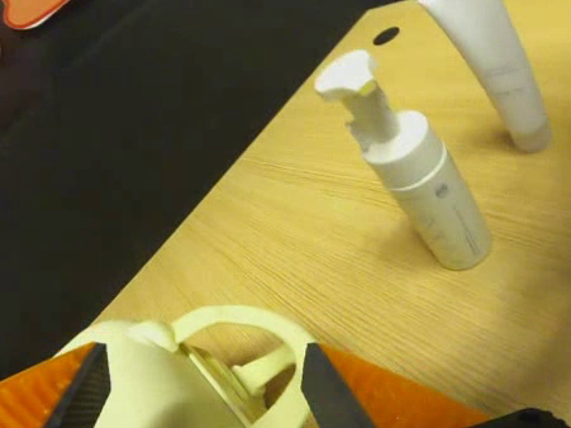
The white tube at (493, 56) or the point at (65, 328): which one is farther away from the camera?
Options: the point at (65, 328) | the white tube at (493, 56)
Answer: the point at (65, 328)
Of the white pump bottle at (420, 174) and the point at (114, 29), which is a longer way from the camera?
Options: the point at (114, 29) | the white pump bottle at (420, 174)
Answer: the point at (114, 29)
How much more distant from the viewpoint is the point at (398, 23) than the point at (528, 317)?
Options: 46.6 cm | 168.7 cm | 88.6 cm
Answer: 46.6 cm
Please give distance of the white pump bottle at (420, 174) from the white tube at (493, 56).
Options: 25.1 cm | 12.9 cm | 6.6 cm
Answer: 12.9 cm
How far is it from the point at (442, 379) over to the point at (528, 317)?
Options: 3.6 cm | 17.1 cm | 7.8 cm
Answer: 7.8 cm
